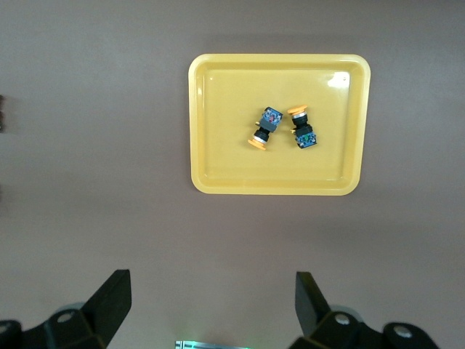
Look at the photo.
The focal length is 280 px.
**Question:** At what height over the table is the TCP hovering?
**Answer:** 426 millimetres.

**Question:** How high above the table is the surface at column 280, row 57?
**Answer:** 19 millimetres.

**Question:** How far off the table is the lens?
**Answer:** 572 millimetres.

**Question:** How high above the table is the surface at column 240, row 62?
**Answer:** 19 millimetres.

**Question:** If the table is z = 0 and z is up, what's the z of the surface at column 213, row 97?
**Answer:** 0 millimetres.

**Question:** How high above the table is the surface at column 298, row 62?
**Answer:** 15 millimetres.

